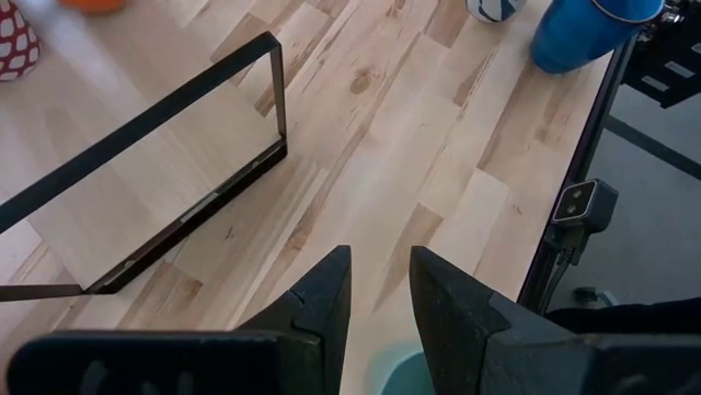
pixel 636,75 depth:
0.64 m
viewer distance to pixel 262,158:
0.32 m
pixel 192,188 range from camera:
0.30 m
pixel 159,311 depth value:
0.31 m
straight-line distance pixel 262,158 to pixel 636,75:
0.71 m
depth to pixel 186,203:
0.29 m
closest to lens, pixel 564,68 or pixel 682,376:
pixel 682,376
